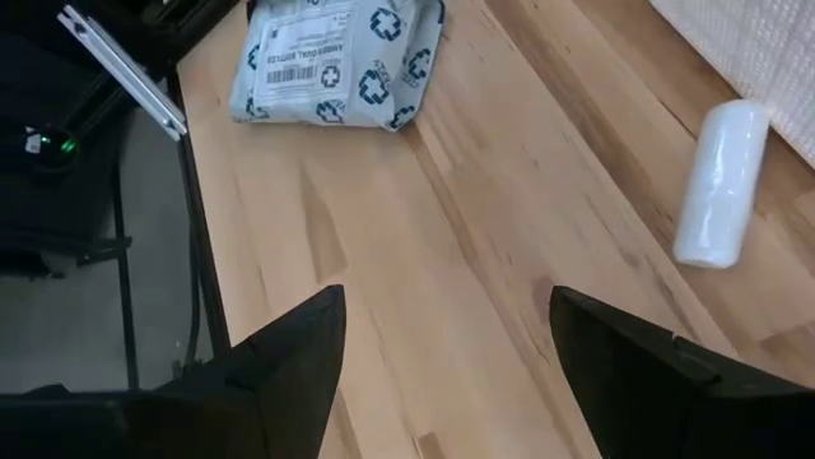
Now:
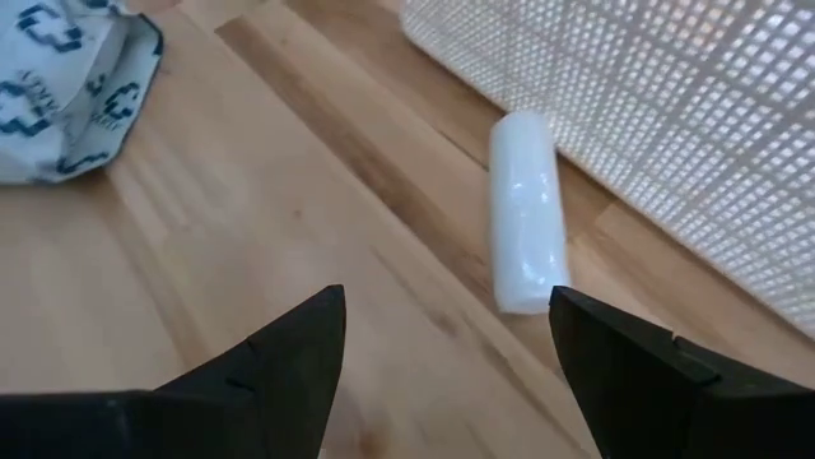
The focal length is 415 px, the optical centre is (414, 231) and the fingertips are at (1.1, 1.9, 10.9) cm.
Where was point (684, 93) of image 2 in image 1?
out of view
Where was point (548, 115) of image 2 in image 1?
[769, 105]
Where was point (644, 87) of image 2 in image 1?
out of view
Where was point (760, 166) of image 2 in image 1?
out of view
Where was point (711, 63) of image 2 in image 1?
out of view
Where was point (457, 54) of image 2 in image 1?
[693, 31]
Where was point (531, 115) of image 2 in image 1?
[750, 105]
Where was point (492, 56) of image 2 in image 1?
[724, 47]
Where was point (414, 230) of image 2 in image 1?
[621, 188]
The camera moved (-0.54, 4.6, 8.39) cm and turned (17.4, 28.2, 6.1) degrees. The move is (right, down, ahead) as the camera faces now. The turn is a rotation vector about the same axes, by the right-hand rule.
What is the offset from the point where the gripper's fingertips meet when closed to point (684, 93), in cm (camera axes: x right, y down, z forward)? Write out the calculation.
Same point in image 1: out of view, so can't triangulate
Depth by eye ~ 11.4 cm
Right of the camera = (x - centre x) * depth / focal length = (684 - 414) * 11.4 / 415 = 7.4 cm
Down from the camera = (y - centre y) * depth / focal length = (93 - 231) * 11.4 / 415 = -3.8 cm
Offset = (right, down, depth) - fingertips = (7.4, -3.8, 11.4) - (1.1, 1.9, 10.9) = (6.3, -5.7, 0.5) cm
Would closing now pinch that exact spot? no
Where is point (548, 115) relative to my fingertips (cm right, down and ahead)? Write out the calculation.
Same point in image 1: (769, 105)
Lens distortion: small
Corrected for the turn = (769, 105) rotated by (-17.4, -28.2, -6.1) degrees = (492, 231)
Shift in y = 231 - 115 = 116 px
Pixels from centre = 231 - 231 = 0 px
Depth = (focal length * move down - pixels from centre * move ahead) / shift = (415 * 4.6 - 0 * 8.39) / 116 = (1909 - 0) / 116 = 1909 / 116 = 16.5 cm
Right of the camera = (x - centre x) * depth / focal length = (548 - 414) * 16.5 / 415 = 5.3 cm
Down from the camera = (y - centre y) * depth / focal length = (115 - 231) * 16.5 / 415 = -4.6 cm
Offset = (right, down, depth) - fingertips = (5.3, -4.6, 16.5) - (1.1, 1.9, 10.9) = (4.2, -6.5, 5.6) cm
Would closing now pinch that exact spot? no
